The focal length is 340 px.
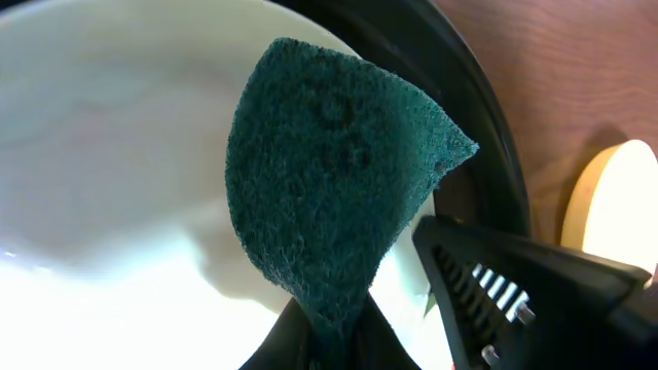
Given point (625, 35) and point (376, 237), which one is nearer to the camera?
point (376, 237)

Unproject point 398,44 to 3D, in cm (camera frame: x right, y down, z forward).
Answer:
(3.2, -6.9, 16.2)

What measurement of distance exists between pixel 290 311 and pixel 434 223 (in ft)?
0.290

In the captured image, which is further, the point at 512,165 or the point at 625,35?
the point at 625,35

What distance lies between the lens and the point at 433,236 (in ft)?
0.480

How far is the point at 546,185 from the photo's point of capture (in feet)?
0.846

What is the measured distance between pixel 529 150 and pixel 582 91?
91 mm

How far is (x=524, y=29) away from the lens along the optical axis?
0.226m

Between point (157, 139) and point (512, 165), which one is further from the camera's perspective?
point (512, 165)

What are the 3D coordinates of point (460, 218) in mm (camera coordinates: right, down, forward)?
(79, 20, 205)

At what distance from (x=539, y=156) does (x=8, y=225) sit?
29.5cm

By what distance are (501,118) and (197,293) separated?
17.8cm

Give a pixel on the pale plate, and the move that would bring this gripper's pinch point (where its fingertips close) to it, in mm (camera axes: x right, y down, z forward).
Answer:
[103, 154], offset (-73, -44, 12)

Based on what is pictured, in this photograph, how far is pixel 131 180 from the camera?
11.2 cm

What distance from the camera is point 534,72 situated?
9.32 inches

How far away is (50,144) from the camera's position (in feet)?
0.328

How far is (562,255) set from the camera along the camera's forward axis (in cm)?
9.6

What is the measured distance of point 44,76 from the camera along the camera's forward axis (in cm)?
9.7
